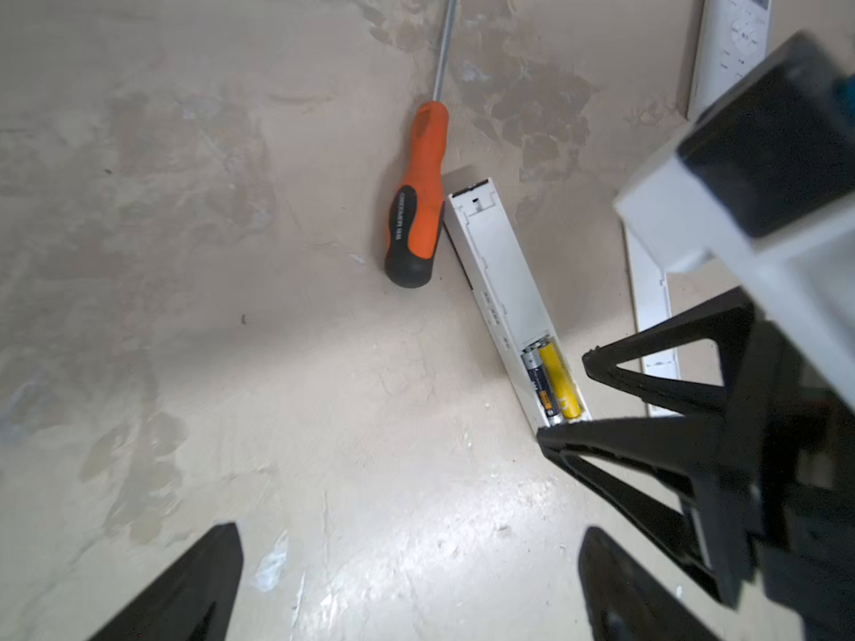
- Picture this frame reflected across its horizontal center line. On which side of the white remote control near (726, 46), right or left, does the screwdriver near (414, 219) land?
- Left.
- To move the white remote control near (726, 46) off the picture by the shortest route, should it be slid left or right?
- Right.
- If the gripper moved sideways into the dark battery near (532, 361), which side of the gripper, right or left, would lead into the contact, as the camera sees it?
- Right.
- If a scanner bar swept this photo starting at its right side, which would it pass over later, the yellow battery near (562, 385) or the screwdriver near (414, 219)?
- The screwdriver.
